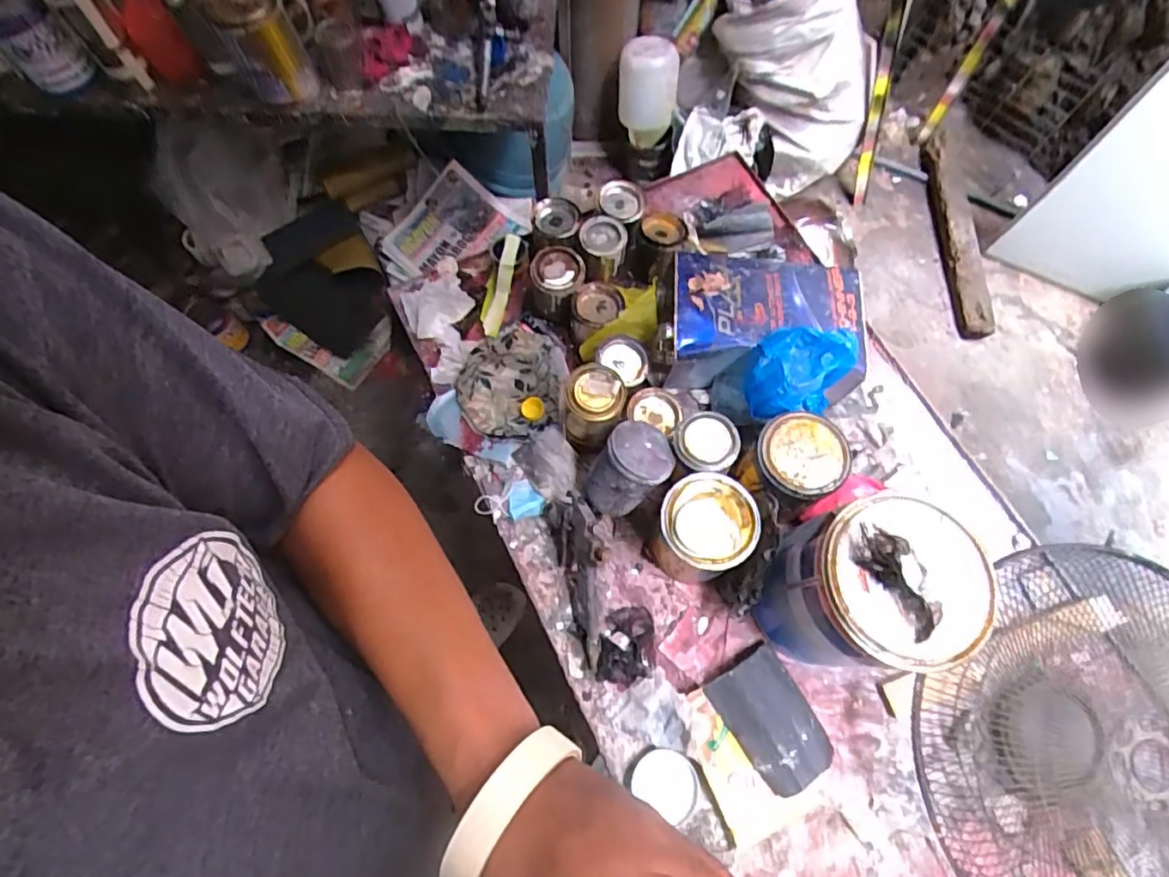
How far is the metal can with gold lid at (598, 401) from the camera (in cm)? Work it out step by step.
Edges: (594, 363), (594, 450)
Real size ≈ 11.0 cm
Size in the image = 450 − 363 = 87 px
Focal length ≈ 580 px
Distance from the camera = focal length × real size ÷ size in the image = 580 × 11.0 ÷ 87 = 73.3 cm
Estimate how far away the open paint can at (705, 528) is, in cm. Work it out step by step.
Edges: (654, 532), (761, 532)
Real size ≈ 12.6 cm
Size in the image = 761 − 654 = 107 px
Distance from the camera = focal length × real size ÷ size in the image = 580 × 12.6 ÷ 107 = 68.3 cm
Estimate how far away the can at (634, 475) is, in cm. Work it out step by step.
Edges: (654, 427), (603, 514)
Real size ≈ 12.1 cm
Size in the image = √((654 − 603)² + (514 − 427)²) = 101 px
Distance from the camera = focal length × real size ÷ size in the image = 580 × 12.1 ÷ 101 = 69.5 cm
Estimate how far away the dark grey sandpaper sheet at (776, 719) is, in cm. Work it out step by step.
Edges: (733, 666), (812, 782)
Real size ≈ 16.0 cm
Size in the image = √((812 − 733)² + (782 − 666)²) = 140 px
Distance from the camera = focal length × real size ÷ size in the image = 580 × 16.0 ÷ 140 = 66.3 cm
